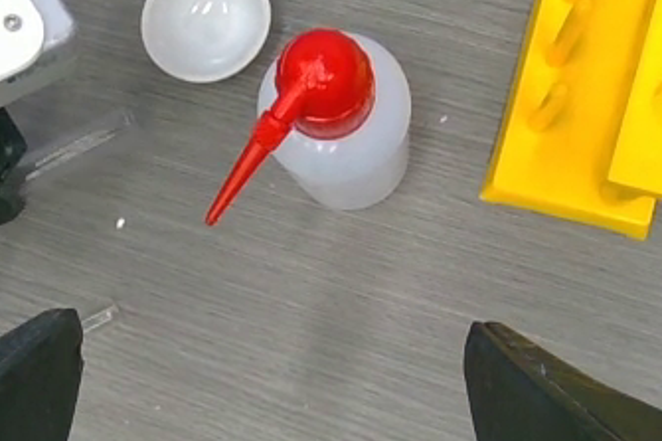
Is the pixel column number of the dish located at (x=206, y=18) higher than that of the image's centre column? No.
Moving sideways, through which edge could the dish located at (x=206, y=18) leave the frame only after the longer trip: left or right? Right.
